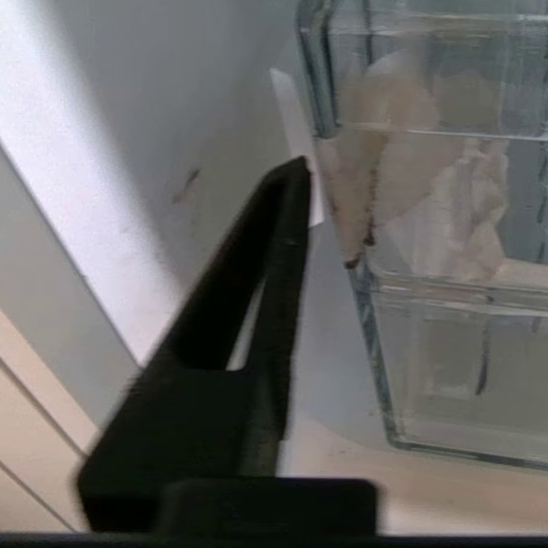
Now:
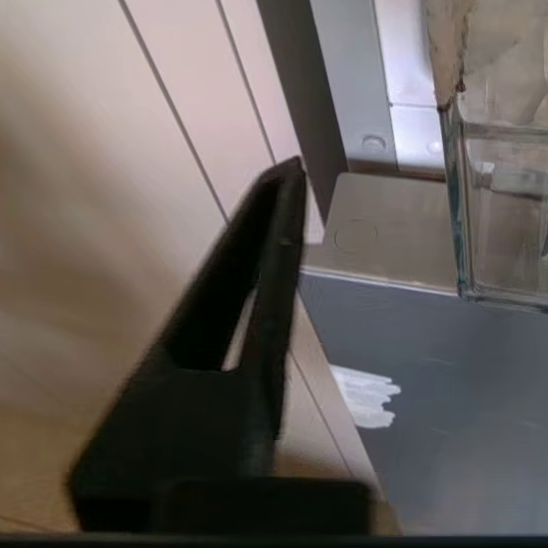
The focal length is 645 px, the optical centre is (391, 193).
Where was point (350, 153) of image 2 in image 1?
hidden
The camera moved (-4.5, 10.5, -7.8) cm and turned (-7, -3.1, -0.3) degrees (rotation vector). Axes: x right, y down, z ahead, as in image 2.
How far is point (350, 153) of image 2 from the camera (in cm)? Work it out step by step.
Same point in image 1: hidden, so can't triangulate
Depth ≈ 31.0 cm
